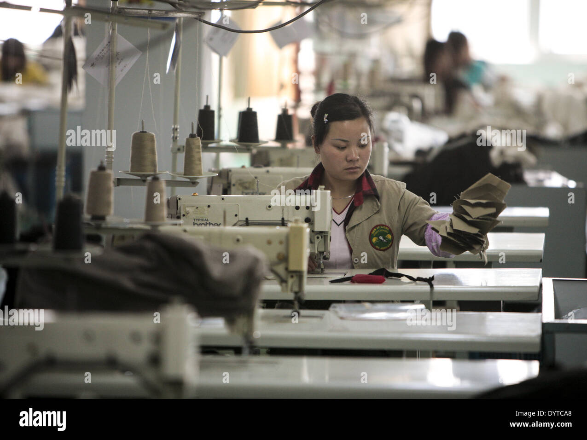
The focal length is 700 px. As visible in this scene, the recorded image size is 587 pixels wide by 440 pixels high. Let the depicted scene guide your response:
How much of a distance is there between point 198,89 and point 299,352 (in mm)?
3078

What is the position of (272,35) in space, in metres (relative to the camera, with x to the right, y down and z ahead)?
(-0.13, -1.19, 4.48)

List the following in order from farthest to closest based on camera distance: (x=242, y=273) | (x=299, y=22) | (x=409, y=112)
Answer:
(x=409, y=112) → (x=299, y=22) → (x=242, y=273)

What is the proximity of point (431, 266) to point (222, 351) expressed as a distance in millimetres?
1586

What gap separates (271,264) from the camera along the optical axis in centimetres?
203

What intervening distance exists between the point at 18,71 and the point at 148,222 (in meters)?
3.18

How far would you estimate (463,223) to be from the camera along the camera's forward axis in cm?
253

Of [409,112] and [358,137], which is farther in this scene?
[409,112]

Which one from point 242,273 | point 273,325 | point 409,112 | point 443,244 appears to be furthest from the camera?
point 409,112

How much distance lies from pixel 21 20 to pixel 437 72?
13.9ft

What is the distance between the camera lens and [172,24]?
170 inches

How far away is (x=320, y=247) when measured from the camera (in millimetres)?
2656

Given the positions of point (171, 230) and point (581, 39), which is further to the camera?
point (581, 39)

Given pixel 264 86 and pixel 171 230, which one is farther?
pixel 264 86

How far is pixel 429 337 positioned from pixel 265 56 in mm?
6221

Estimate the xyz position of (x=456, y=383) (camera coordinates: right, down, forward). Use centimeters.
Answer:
(36, 36, 155)

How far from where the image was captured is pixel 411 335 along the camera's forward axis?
1875 mm

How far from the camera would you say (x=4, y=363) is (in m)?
1.32

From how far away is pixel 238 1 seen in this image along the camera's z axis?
3.32 meters

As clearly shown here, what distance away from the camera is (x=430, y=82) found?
731 cm

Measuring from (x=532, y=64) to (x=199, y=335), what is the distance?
736cm

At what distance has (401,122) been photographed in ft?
23.9

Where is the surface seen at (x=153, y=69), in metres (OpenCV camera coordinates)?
(-0.95, -1.02, 4.73)
